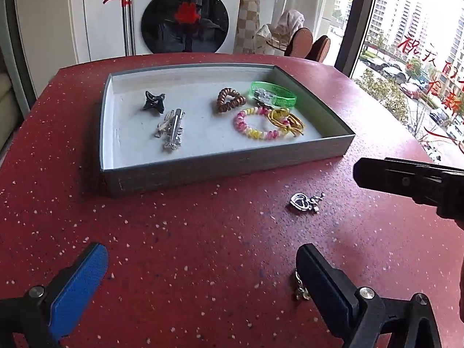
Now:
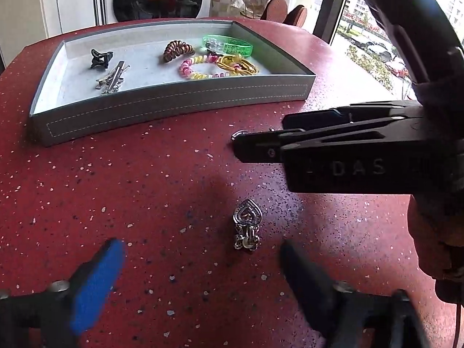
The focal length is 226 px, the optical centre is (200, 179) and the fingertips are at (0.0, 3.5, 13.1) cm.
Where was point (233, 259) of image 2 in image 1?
[295, 307]
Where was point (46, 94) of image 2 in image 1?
[107, 142]
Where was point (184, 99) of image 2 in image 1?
[246, 161]
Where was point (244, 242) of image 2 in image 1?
[304, 294]
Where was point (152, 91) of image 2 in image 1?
[220, 156]
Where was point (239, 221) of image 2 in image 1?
[299, 276]
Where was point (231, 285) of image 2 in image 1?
[293, 327]
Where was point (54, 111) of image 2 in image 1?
[128, 169]
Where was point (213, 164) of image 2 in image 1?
[275, 225]
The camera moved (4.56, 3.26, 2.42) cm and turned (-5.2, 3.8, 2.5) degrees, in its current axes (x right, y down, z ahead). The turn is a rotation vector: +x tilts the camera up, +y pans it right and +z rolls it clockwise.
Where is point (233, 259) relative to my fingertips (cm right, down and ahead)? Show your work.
In image 1: (295, 307)
Lens distortion: too large to triangulate
Estimated depth ~ 12.8 cm
Right of the camera ~ 2.0 cm
Down from the camera ~ 4.8 cm
From the fingertips = (right, down, depth) - fingertips = (2.0, 4.8, 12.8) - (0.0, 3.5, 13.1) = (2.0, 1.3, -0.3) cm
Between the fingers? maybe
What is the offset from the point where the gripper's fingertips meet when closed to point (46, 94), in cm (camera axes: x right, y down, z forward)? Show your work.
In image 1: (107, 142)
Lens distortion: too large to triangulate
Estimated depth ~ 18.0 cm
Right of the camera ~ -15.8 cm
Down from the camera ~ -8.7 cm
From the fingertips = (right, down, depth) - fingertips = (-15.8, -8.7, 18.0) - (0.0, 3.5, 13.1) = (-15.8, -12.2, 4.9) cm
Between the fingers? no
